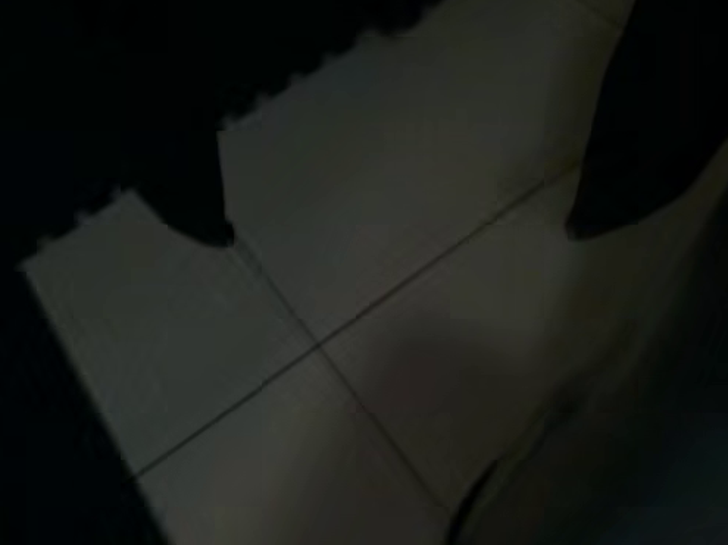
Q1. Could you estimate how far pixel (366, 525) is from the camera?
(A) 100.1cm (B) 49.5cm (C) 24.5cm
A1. B

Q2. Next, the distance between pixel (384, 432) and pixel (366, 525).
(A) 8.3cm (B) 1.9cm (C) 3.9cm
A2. A

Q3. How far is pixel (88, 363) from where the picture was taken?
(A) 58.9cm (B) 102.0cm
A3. A

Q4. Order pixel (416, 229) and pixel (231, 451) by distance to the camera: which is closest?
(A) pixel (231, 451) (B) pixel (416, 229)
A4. A

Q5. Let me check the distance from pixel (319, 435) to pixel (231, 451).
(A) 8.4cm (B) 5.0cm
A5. A

